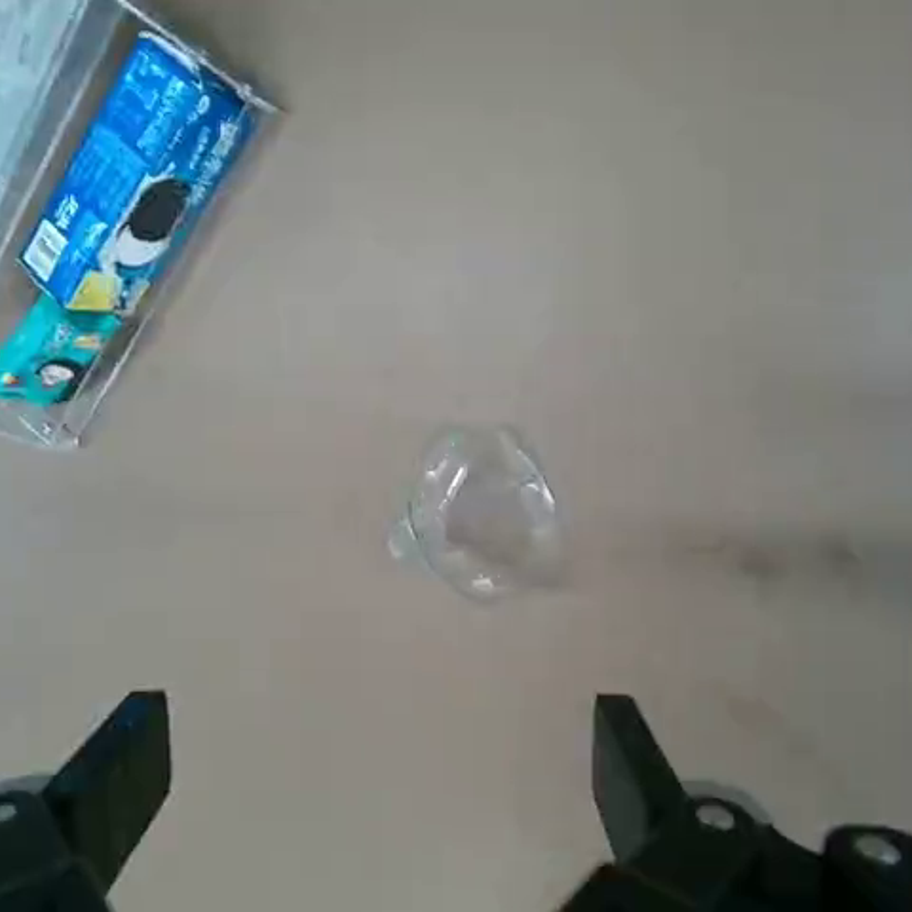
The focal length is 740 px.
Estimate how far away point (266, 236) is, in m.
0.522
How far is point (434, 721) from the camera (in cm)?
54.0
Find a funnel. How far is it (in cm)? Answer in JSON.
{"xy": [479, 512], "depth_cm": 50.5}
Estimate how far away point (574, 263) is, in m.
0.460
